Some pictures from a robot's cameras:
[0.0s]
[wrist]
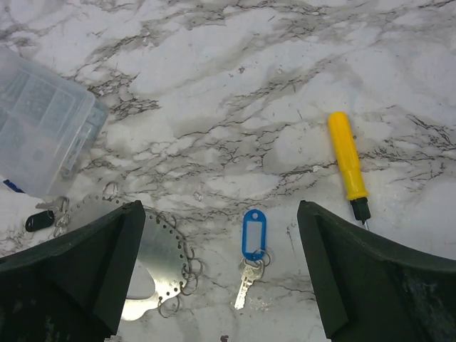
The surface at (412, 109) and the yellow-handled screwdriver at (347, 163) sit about 79 mm from each other.
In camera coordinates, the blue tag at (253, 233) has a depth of 271 mm.
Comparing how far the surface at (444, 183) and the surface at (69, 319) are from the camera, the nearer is the surface at (69, 319).
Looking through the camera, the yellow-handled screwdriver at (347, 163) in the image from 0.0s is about 244 mm away.
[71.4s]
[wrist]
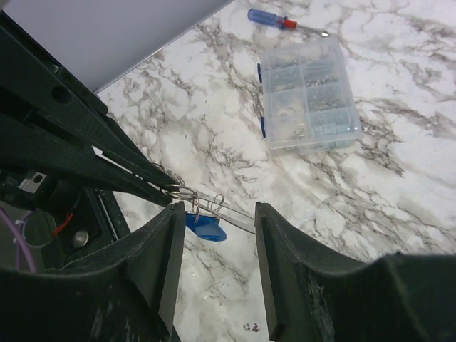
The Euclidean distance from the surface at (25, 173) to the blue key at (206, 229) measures 122 mm.
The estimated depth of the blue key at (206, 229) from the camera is 186 mm.
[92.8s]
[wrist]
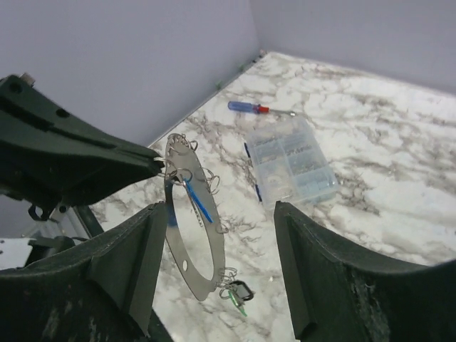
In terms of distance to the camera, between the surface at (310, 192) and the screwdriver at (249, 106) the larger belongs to the screwdriver at (249, 106).
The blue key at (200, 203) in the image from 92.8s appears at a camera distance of 234 mm.
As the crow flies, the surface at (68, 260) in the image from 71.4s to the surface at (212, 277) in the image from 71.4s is 253 mm.
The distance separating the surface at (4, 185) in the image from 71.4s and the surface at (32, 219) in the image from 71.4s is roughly 174 mm.
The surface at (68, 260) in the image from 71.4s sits 460 mm from the camera.
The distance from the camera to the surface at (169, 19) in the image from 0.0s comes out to 342 mm.
